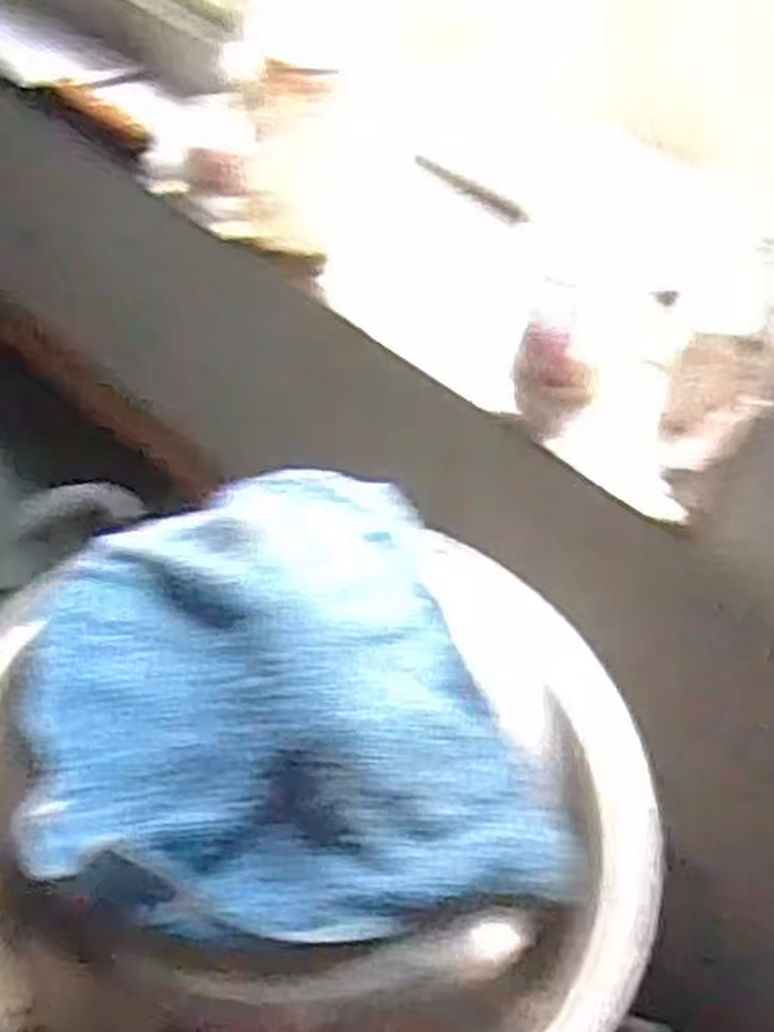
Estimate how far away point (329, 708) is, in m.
0.430
